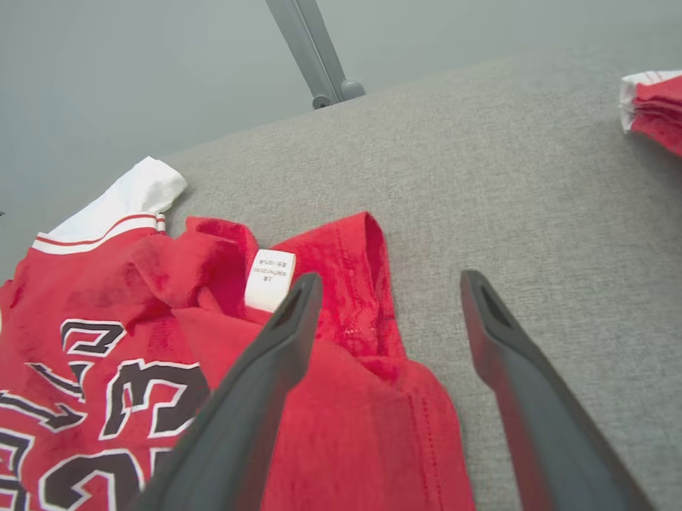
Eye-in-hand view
Estimate depth: the spot at pixel 490,413. Use cm. Tell me briefly. Close to 13.7 centimeters.
farther from camera: the spot at pixel 487,457 than the spot at pixel 585,165? Reply YES or NO. NO
From the camera's point of view, which is nearer: the spot at pixel 435,422 or the spot at pixel 96,130? Tell me briefly. The spot at pixel 435,422.
